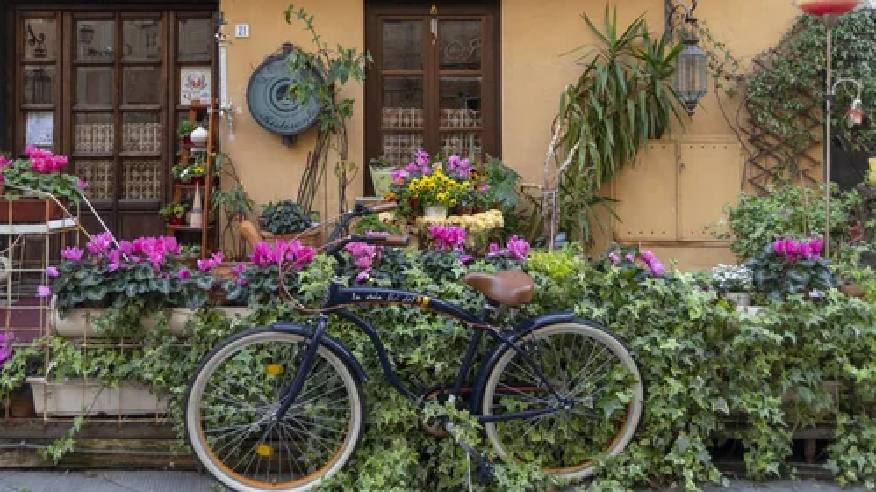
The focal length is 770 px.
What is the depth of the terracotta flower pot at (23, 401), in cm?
378.5
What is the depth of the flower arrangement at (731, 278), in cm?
414.8
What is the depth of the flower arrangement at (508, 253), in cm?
386.5
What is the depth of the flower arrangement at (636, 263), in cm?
368.9
